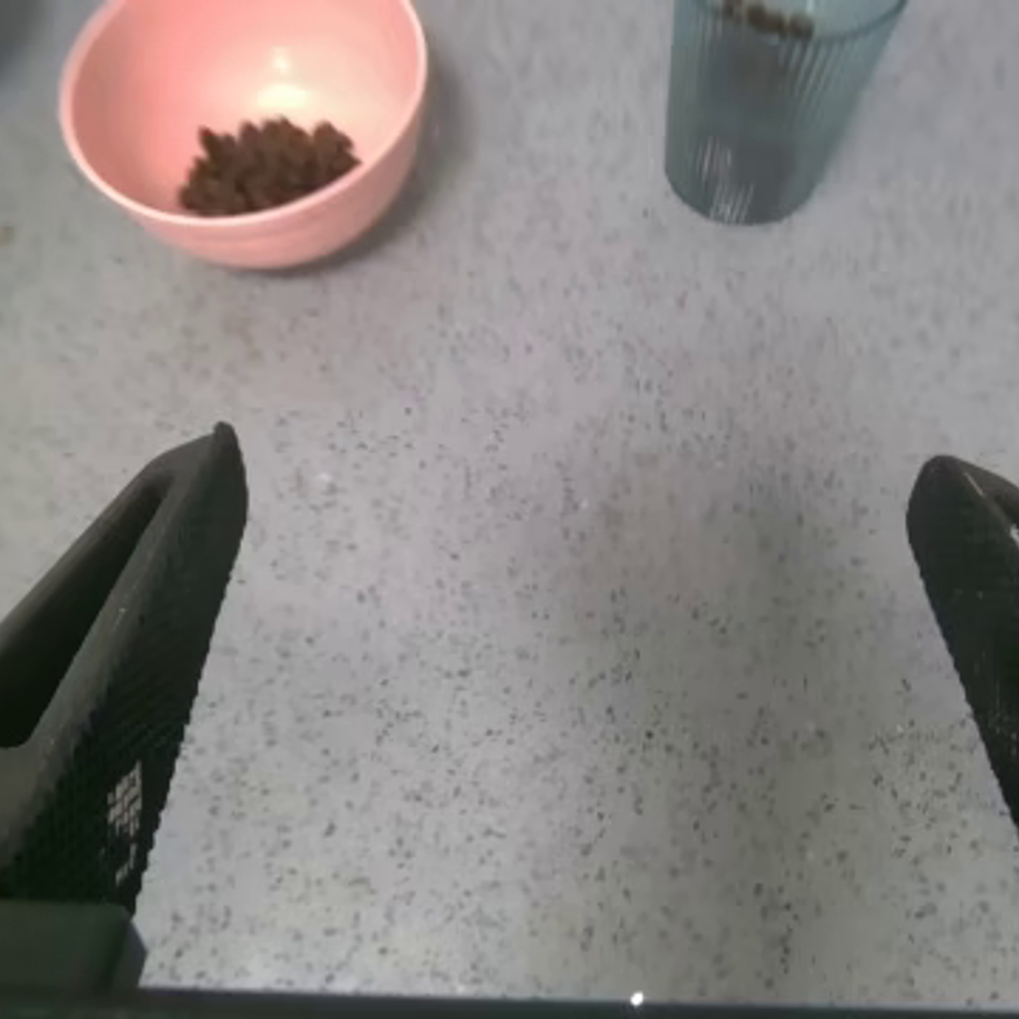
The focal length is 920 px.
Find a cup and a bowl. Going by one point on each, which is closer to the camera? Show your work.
Cup: pixel (776, 100), depth: about 33.9 cm
Bowl: pixel (366, 86), depth: about 42.0 cm
Compare the depths: 33.9 < 42.0
Answer: cup
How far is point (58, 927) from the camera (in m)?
0.06
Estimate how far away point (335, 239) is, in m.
0.38
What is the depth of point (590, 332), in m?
0.40
